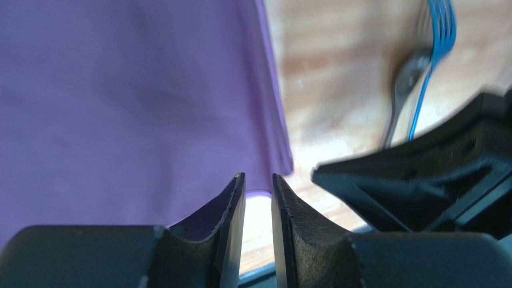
lateral gap from the gripper to the utensils seen at 421,66 - right: 135 mm
fingertip approach distance the utensils seen at 421,66 - 111 mm
